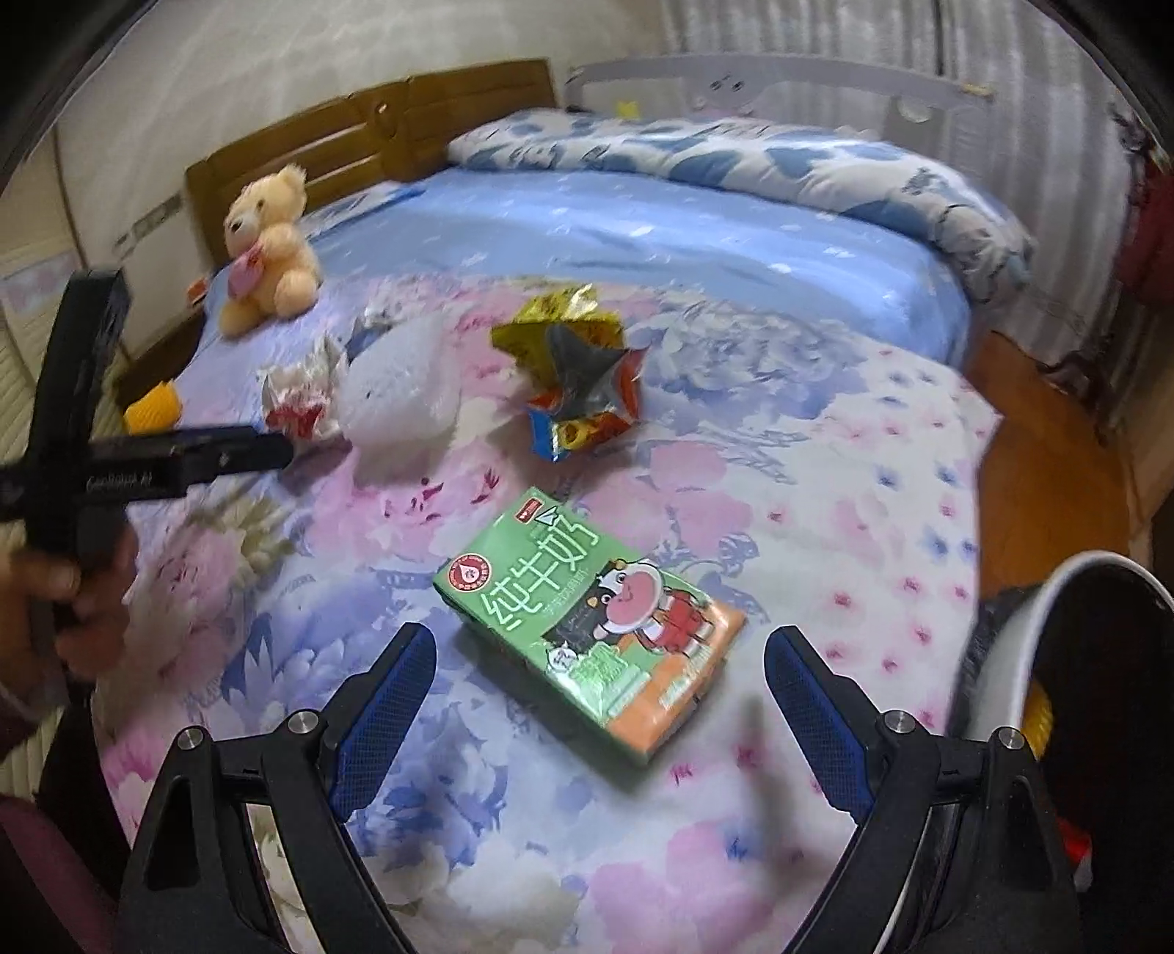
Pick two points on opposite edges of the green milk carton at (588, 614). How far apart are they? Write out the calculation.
Real size: about 4.4 cm
Opposite edges: (538, 676), (635, 557)
Size in pixels = sqrt((635 - 538)^2 + (676 - 557)^2) = 154 px
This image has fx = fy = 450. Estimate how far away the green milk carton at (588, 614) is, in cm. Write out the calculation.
Distance from the camera = focal length * real size / size in pixels = 450 * 4.4 / 154 = 12.9 cm
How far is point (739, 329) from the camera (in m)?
0.267
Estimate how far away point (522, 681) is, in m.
0.143
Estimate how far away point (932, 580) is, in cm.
14.2
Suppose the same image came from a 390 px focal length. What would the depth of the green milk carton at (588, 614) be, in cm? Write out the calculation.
Distance from the camera = focal length * real size / size in pixels = 390 * 4.4 / 154 = 11.1 cm
